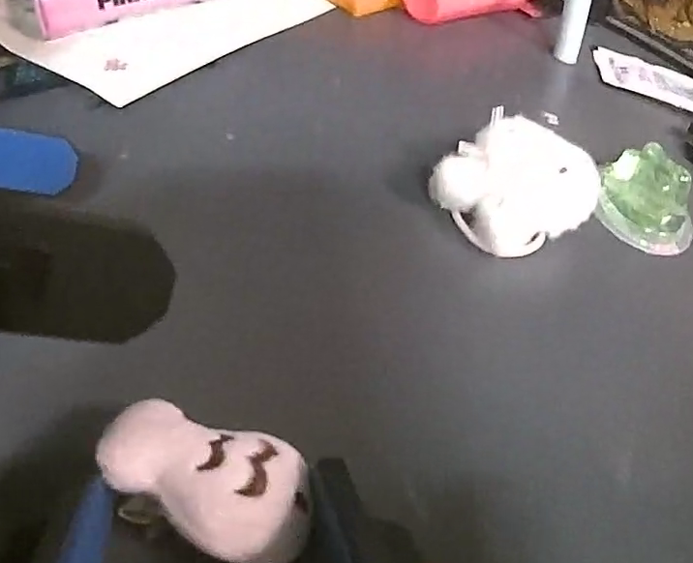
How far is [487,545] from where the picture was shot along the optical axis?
0.12 metres

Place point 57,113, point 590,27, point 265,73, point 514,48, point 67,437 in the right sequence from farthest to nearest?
point 590,27
point 514,48
point 265,73
point 57,113
point 67,437

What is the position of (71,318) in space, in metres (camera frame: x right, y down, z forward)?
(-0.039, 0.005, 0.079)

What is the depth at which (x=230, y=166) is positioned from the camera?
201mm

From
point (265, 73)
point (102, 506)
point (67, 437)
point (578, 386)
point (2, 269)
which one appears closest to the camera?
point (2, 269)

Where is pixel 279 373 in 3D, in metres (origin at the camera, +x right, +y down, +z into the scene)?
(-0.017, 0.023, 0.149)

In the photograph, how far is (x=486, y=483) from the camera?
0.13m

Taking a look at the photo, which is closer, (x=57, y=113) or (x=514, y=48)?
(x=57, y=113)

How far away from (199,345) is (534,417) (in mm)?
90

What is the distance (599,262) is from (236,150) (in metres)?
0.13

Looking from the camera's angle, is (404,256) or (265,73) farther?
(265,73)

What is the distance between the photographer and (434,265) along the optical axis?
7.01 inches

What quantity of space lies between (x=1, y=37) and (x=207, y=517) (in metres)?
0.28

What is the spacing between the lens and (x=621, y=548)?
12.5 centimetres

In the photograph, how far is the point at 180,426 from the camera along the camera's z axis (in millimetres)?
113

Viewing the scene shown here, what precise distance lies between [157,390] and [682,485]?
144mm

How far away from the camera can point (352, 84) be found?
24.3cm

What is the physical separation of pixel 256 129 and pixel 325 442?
127 millimetres

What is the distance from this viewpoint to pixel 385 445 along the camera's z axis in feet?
0.45

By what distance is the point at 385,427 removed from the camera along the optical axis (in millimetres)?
142

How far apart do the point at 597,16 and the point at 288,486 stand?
0.34 meters

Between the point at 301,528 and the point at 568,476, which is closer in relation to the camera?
the point at 301,528

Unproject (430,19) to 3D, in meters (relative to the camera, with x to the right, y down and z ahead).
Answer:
(0.048, -0.133, 0.282)
